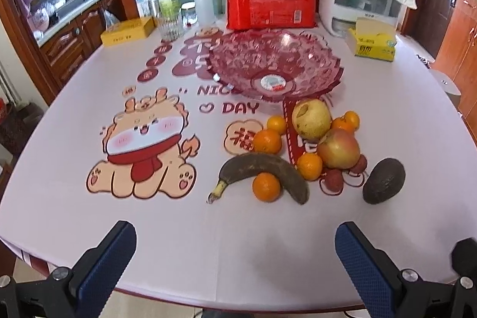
Which way in the image would the avocado seen at (387, 177) need to slide to cover the tangerine seen at (265, 186), right or left?
a. left
b. right
a. left
Trimming the picture from its left side, which would disappear sooner: the tangerine seen at (265, 186) or the avocado seen at (387, 177)?
a. the tangerine
b. the avocado
a. the tangerine
